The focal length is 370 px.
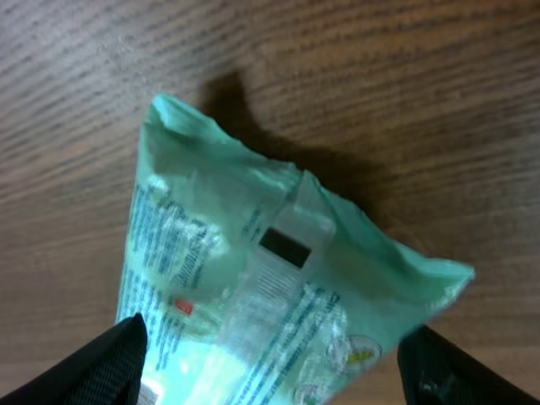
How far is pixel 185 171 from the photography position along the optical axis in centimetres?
8.2

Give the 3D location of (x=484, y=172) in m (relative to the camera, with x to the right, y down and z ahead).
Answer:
(0.052, -0.007, 0.087)

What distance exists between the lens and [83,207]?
0.410 feet

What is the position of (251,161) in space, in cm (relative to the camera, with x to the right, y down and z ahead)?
(-0.5, -1.0, 8.9)

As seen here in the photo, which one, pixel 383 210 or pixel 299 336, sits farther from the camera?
pixel 383 210

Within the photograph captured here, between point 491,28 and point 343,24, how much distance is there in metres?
0.03

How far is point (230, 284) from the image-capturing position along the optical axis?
0.264ft

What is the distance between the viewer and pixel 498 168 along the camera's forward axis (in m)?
0.09

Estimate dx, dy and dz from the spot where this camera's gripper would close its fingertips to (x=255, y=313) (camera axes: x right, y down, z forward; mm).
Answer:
(-3, -10, -15)

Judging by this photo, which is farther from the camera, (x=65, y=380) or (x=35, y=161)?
(x=35, y=161)

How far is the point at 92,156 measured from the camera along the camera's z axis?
0.11 m

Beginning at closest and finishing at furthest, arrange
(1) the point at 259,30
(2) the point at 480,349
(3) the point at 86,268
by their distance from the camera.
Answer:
1. (1) the point at 259,30
2. (2) the point at 480,349
3. (3) the point at 86,268

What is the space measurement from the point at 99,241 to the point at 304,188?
0.09 meters

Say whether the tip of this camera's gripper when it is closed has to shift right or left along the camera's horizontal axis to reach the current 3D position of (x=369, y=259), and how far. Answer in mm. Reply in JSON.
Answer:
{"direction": "right", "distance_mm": 21}

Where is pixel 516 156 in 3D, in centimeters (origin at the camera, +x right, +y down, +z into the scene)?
(5.8, -1.1, 8.4)

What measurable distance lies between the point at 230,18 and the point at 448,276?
0.247 ft

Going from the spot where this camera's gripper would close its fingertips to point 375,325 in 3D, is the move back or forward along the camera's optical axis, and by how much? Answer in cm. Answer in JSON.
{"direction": "back", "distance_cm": 2.0}

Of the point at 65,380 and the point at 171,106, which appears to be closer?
the point at 65,380

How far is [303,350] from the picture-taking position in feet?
0.26

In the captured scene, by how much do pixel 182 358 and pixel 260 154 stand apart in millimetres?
57

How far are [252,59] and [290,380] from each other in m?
0.08

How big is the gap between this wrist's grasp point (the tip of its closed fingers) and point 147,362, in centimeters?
3.6

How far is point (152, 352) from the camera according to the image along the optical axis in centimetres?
9.8

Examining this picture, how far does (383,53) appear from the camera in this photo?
3.16 inches

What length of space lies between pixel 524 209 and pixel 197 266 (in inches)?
3.18

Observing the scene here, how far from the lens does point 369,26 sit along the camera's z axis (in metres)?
0.08

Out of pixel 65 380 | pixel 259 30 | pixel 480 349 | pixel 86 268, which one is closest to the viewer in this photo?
pixel 65 380
